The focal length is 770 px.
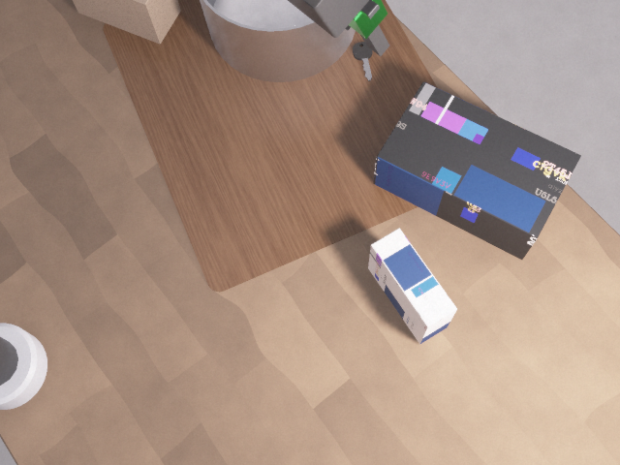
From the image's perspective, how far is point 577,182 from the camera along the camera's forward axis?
1716 mm

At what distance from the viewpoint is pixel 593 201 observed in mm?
1699

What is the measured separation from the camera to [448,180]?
27.81 inches

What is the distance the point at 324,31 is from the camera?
757mm

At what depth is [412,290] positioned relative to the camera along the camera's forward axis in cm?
66.5

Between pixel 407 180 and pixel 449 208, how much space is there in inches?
1.90

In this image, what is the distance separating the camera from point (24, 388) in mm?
682

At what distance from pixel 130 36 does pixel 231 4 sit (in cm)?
11.8

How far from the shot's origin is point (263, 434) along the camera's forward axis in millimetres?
692

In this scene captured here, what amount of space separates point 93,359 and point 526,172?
44.0 cm

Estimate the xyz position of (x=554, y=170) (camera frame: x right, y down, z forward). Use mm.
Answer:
(222, -56, 706)

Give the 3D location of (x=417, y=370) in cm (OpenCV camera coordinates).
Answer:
(9.8, 12.7, 70.8)

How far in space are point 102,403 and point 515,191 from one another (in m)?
0.427

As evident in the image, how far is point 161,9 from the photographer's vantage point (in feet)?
2.670

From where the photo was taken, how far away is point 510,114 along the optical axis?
5.845ft

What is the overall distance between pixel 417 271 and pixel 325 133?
20.2 cm

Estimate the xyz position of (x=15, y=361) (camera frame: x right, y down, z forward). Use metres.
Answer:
(-0.266, 0.117, 0.683)

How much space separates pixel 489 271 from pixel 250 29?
1.070 feet
